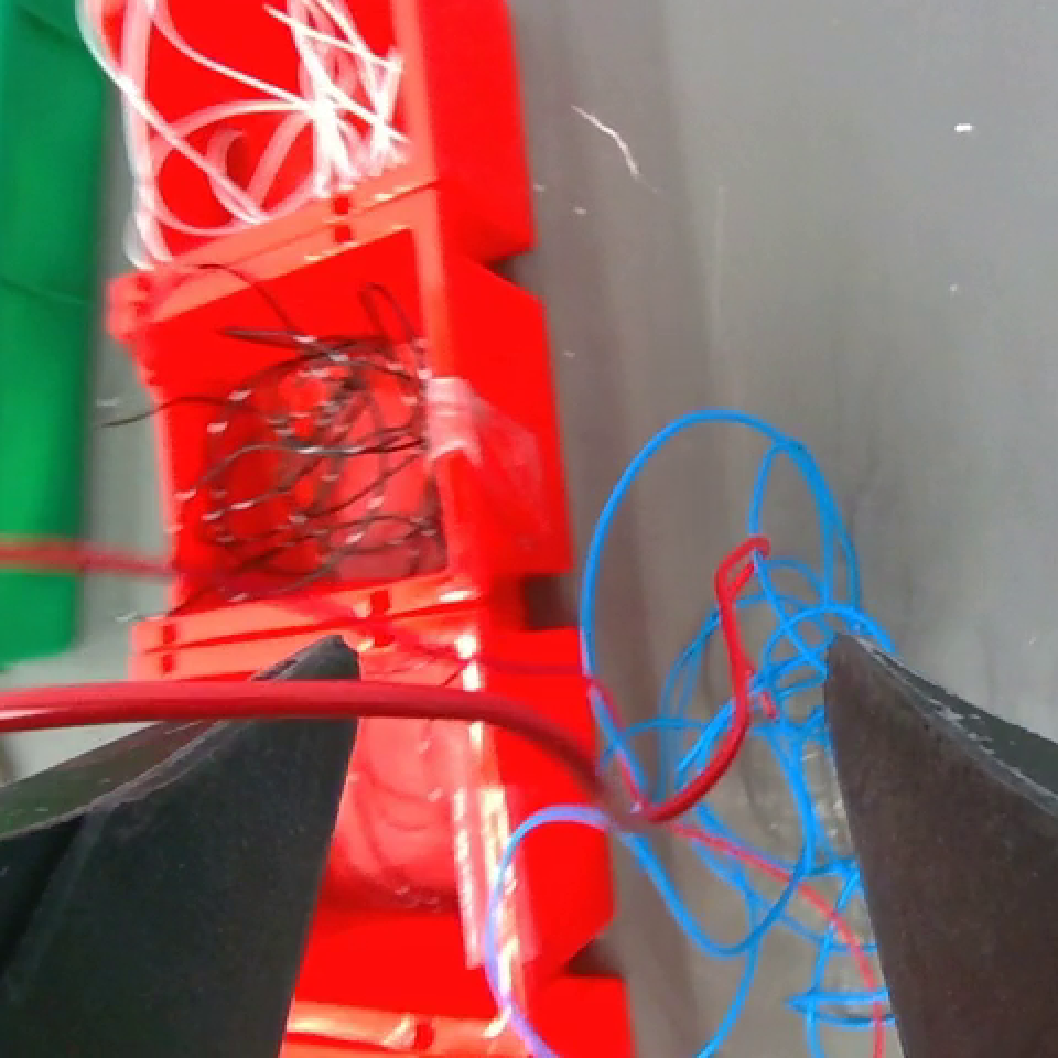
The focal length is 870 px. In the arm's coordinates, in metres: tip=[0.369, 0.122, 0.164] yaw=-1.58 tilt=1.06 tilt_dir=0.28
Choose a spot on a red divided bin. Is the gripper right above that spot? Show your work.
Red divided bin: pixel (459, 122)
Where the gripper would land: (794, 647)
Offset right in the picture ≈ -0.085 m
Offset up in the picture ≈ 0.162 m
Picture right, in the arm's axes = (cos(yaw), sin(yaw)) = (cos(-1.58), sin(-1.58)) = (-0.009, -1.000)
Picture up, in the arm's axes = (-sin(yaw), cos(yaw)) = (1.000, -0.009)
Move = offset right × picture right + offset up × picture up = -0.085 × (-0.009, -1.000) + 0.162 × (1.000, -0.009) = (0.163, 0.084) m
Target = tip + move = (0.369, 0.122) + (0.163, 0.084) = (0.532, 0.206) m
Distance to move = √(0.163² + 0.084²) = 0.183 m
Lined up (within 0.02 m)? 0.183 ≥ 0.02, so no
